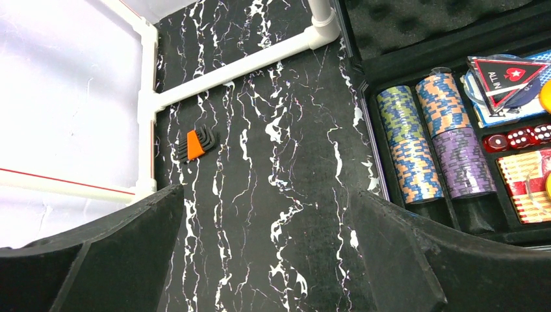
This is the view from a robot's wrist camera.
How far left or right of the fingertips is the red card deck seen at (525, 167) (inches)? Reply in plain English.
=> 9.8 inches right or so.
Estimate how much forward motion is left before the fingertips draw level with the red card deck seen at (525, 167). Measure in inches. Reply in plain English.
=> The red card deck seen at (525, 167): 3.3 inches.
